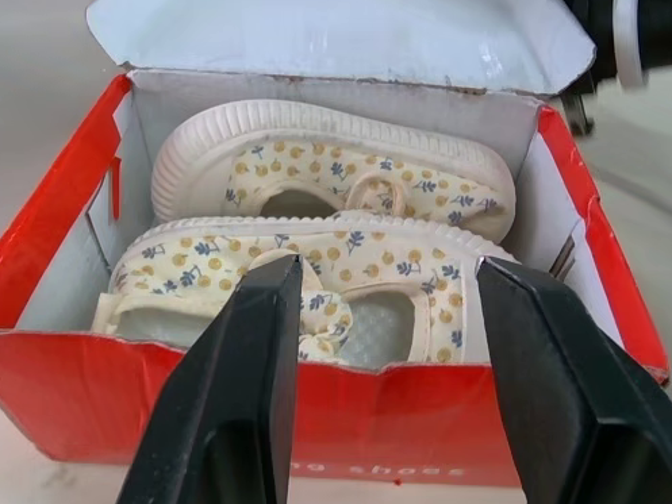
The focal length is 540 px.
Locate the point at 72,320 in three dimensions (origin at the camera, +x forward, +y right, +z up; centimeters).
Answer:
(18.3, -9.0, -2.4)

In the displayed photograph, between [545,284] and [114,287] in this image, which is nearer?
[545,284]

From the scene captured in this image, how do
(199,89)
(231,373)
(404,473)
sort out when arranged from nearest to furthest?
(231,373)
(404,473)
(199,89)

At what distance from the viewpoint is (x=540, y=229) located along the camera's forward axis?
0.731ft

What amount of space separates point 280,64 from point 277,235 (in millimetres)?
86

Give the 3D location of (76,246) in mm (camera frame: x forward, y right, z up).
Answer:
(186, -90, 2)

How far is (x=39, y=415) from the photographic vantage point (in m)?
0.161

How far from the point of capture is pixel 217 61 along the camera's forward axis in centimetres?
23.2

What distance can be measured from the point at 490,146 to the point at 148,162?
0.156m

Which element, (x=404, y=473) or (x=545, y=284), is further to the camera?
(x=404, y=473)

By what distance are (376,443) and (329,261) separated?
64 mm

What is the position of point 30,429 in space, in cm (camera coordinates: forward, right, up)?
(16.9, -9.6, -5.6)

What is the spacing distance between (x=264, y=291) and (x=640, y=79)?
234 millimetres

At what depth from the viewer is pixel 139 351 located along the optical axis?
13.2cm

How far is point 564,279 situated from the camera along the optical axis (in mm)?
198

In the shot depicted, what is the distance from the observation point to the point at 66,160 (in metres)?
0.183

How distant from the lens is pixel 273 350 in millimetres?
68

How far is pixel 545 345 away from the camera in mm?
70

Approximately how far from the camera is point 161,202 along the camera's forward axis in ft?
0.737

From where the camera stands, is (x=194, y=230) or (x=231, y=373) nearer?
(x=231, y=373)

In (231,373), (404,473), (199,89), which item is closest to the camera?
(231,373)

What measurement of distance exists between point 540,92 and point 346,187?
0.305ft

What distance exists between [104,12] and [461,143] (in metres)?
0.163
